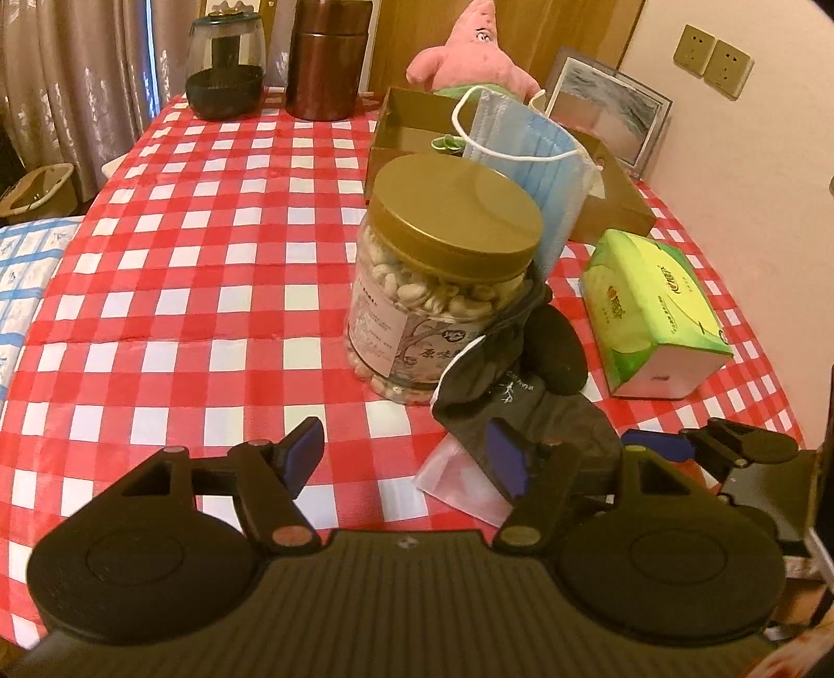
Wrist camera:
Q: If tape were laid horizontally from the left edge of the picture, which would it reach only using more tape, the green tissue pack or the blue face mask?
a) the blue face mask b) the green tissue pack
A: b) the green tissue pack
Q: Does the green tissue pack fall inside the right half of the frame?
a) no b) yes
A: b) yes
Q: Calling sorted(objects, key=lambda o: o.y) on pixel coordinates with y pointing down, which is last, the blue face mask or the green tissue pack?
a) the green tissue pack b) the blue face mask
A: a) the green tissue pack
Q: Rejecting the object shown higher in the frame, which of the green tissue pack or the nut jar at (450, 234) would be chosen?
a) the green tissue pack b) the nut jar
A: a) the green tissue pack
